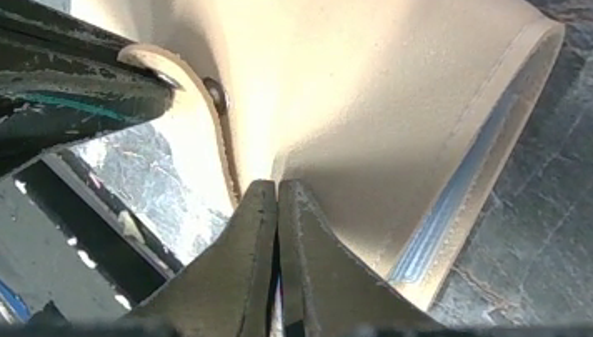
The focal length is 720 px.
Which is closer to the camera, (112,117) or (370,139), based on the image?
(370,139)

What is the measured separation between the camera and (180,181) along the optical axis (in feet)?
0.66

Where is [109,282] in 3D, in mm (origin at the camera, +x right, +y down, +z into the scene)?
(-64, 38, 246)

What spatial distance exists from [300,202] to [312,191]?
0.052 ft

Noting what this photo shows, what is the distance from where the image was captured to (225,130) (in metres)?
0.15

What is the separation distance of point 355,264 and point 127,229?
164mm

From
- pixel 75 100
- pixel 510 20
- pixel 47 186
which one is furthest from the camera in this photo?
pixel 47 186

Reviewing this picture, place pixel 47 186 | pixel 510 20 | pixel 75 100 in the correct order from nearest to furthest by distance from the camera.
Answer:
pixel 510 20 → pixel 75 100 → pixel 47 186

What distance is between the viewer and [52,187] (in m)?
0.26

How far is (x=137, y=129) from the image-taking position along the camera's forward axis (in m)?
0.21

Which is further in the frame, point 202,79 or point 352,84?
point 202,79

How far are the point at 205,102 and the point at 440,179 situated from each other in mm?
53

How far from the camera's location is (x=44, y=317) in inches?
11.22

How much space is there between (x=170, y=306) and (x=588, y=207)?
7.7 cm

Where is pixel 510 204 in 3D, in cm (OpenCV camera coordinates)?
(4.0, 0.6, 13.5)

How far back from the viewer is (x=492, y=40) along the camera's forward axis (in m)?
0.12

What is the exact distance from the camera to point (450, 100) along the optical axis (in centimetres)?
12.0

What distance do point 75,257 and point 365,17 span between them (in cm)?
16.8

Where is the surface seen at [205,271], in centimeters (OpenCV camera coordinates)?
(-1.2, 1.3, 9.6)

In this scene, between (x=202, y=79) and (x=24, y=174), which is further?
(x=24, y=174)

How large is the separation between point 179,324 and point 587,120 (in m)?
0.08

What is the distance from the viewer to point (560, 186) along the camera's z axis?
0.13 m

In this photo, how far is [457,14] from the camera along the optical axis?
117mm
